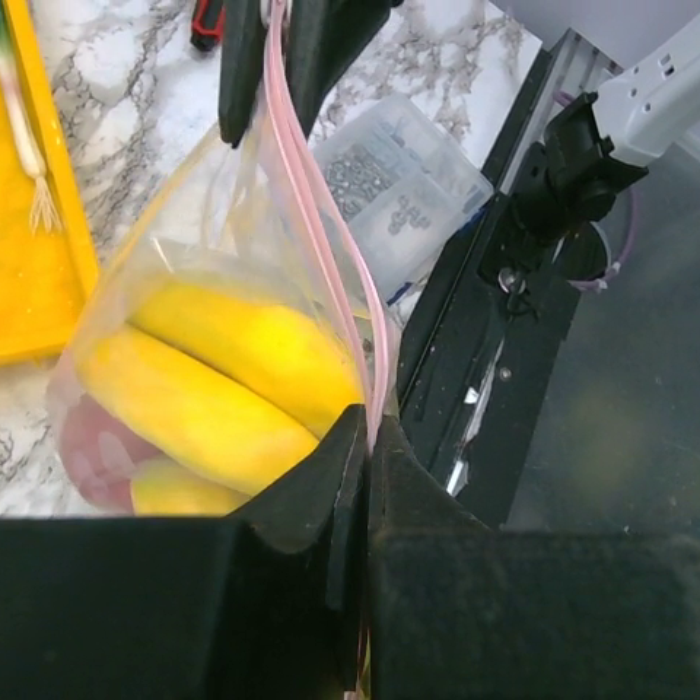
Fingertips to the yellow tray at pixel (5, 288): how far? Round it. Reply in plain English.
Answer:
From the fingertips, the distance to the yellow tray at pixel (5, 288) comes to 37cm.
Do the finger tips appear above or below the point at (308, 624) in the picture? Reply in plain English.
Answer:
In the picture, the finger tips are above the point at (308, 624).
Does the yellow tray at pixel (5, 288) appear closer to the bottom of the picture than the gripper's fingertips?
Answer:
No.
